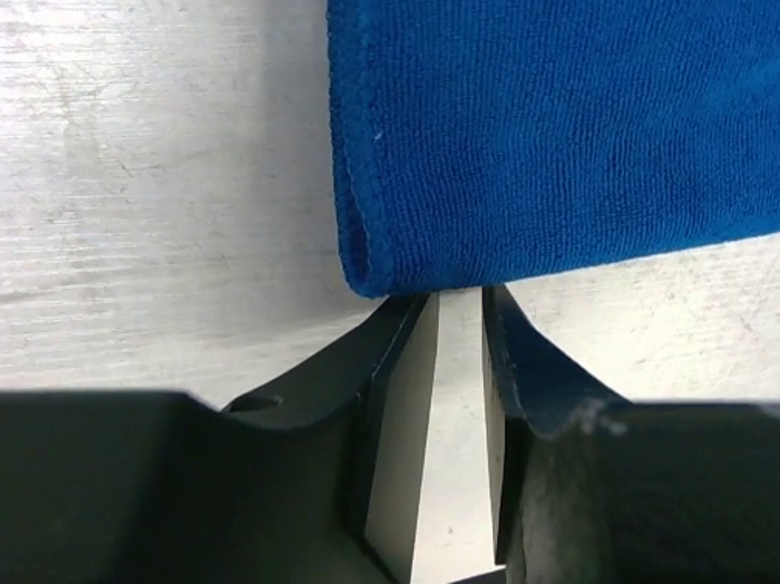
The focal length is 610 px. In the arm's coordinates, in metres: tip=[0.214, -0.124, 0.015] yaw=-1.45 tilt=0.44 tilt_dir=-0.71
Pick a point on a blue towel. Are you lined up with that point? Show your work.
Blue towel: at (609, 51)
Spot straight below the gripper: (450, 276)
Error right in the image ≈ 0.032 m
Error up in the image ≈ 0.058 m
Image right, in the arm's axes = (cos(yaw), sin(yaw)) = (cos(-1.45), sin(-1.45)) = (0.121, -0.993)
Image up, in the arm's axes = (-sin(yaw), cos(yaw)) = (0.993, 0.121)
Move = error right × image right + error up × image up = 0.032 × (0.121, -0.993) + 0.058 × (0.993, 0.121) = (0.061, -0.025) m
New position = tip + move = (0.214, -0.124) + (0.061, -0.025) = (0.275, -0.149) m
Length of the move = √(0.061² + (-0.025)²) = 0.066 m
Lined up (within 0.02 m)? 0.066 ≥ 0.02, so no
